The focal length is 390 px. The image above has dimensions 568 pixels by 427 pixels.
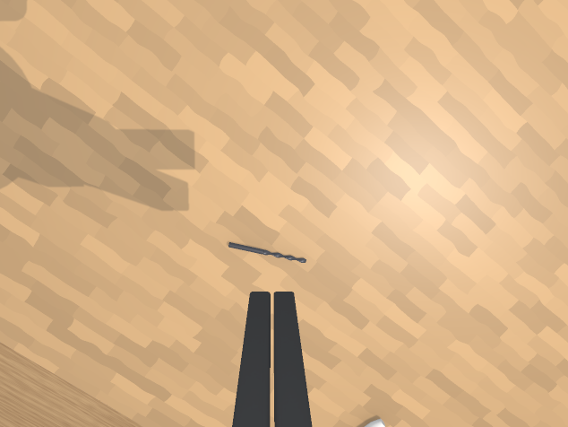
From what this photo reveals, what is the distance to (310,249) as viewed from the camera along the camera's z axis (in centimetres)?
24.6

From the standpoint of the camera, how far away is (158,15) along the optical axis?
0.683ft

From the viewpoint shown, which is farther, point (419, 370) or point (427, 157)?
point (419, 370)

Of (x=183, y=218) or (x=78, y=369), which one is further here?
(x=78, y=369)

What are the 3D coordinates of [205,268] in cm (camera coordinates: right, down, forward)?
(-4.9, 3.5, 24.7)

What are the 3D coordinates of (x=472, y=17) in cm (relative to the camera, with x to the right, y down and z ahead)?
(10.3, -10.7, 21.5)

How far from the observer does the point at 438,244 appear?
9.81 inches

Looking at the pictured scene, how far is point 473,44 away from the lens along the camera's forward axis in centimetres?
21.9

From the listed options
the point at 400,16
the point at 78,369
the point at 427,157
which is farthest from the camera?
the point at 78,369

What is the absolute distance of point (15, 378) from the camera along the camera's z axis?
47.86 inches

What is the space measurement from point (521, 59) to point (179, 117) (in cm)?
19.5

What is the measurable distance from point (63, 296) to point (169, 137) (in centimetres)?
12.3

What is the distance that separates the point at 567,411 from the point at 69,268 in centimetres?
36.0

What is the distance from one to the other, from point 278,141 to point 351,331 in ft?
0.441

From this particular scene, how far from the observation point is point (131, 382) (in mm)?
266

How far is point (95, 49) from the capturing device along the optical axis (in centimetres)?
21.1

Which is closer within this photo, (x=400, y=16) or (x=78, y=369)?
(x=400, y=16)

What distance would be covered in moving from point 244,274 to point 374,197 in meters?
0.094

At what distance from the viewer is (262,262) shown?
24.7cm

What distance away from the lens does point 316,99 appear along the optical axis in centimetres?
22.3

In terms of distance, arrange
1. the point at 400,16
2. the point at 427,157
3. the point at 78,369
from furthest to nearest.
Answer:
the point at 78,369, the point at 427,157, the point at 400,16

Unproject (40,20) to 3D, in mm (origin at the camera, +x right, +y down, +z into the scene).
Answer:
(-127, -101, 206)

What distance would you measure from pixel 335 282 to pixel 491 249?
102 mm
